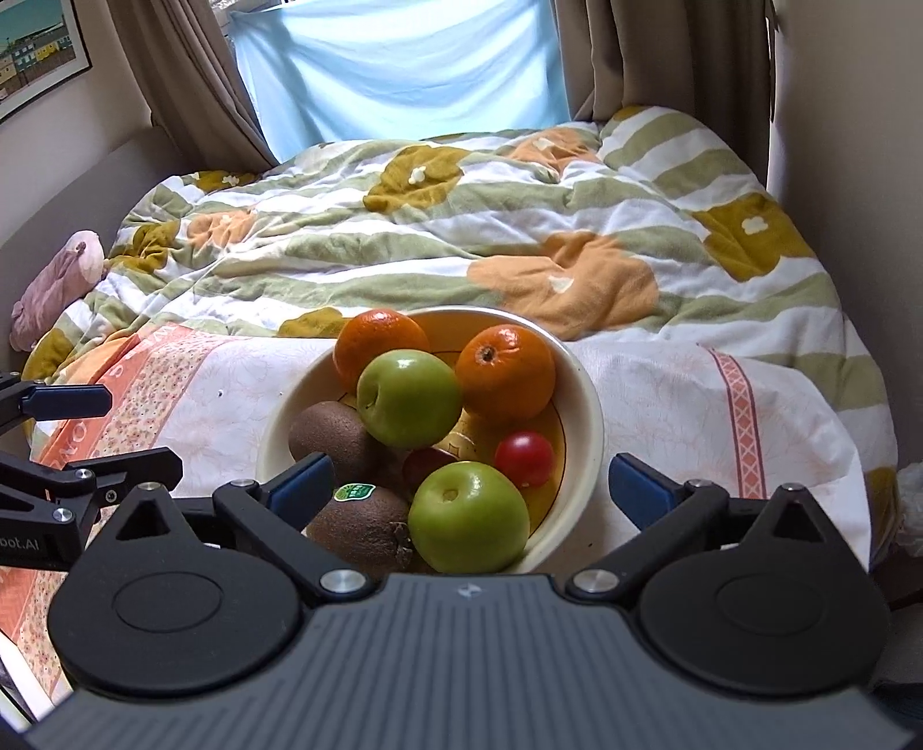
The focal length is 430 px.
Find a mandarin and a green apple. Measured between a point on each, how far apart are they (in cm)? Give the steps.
Mandarin: at (505, 371), depth ≈ 22.8 cm
Green apple: at (469, 517), depth ≈ 16.8 cm
Offset in the image plane ≈ 6.1 cm
Depth offset = 22.8 − 16.8 = 6.0 cm
Total distance = √(offset in the image plane² + depth offset²) = √(6.1² + 6.0²) = 8.6 cm
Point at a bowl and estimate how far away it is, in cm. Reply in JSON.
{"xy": [571, 420], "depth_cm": 23.3}
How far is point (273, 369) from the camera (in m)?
0.344
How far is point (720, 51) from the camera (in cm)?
79.0
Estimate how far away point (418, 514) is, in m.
0.179
